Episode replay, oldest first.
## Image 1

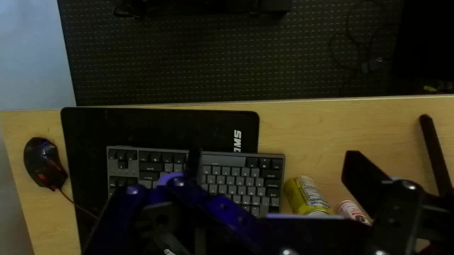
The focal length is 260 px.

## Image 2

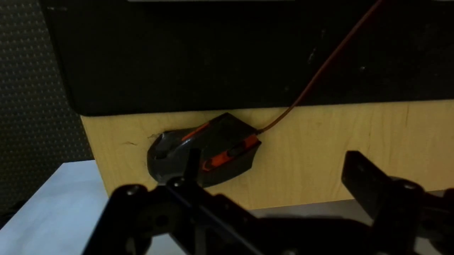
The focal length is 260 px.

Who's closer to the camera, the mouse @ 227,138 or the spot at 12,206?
That's the mouse @ 227,138.
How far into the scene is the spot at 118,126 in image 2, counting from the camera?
Estimated at 0.262 metres.
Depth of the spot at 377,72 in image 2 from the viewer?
It's 0.248 metres away.
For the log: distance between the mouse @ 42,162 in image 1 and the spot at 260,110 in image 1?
I get 0.449 metres.
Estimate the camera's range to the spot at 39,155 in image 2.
Approximately 1.166 metres.
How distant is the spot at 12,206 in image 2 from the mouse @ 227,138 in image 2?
Straight line: 1.526 metres.
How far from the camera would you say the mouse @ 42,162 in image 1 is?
0.525 metres or so.
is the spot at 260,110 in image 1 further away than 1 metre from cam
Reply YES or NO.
NO.
